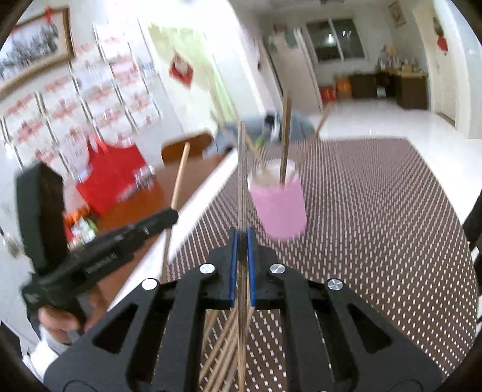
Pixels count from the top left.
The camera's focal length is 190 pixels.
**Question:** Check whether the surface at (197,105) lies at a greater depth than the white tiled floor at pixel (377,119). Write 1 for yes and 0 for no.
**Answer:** 0

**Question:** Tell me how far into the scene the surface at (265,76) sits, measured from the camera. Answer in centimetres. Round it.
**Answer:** I'd say 235 cm.

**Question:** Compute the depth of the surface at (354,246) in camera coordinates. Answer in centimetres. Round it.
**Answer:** It's about 23 cm away.

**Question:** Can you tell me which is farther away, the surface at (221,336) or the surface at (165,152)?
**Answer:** The more distant is the surface at (165,152).

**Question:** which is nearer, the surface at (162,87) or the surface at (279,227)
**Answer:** The surface at (279,227) is the nearer one.

